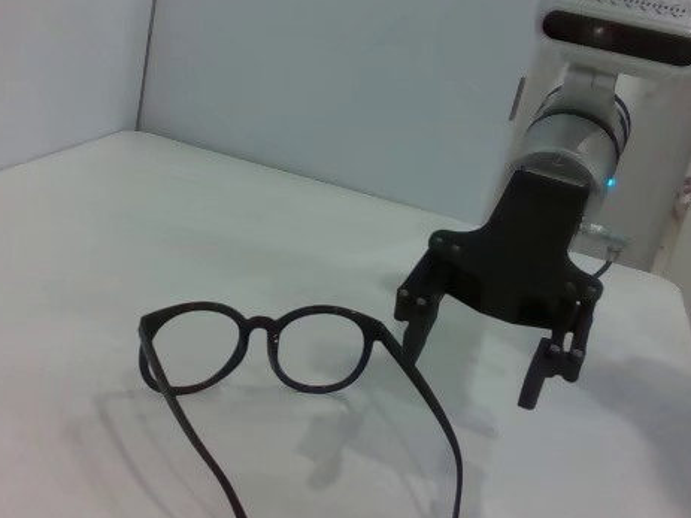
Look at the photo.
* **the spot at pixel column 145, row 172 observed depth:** 86.6 cm
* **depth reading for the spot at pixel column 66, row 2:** 78.5 cm
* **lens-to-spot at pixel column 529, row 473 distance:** 50.9 cm
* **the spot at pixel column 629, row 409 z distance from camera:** 61.2 cm
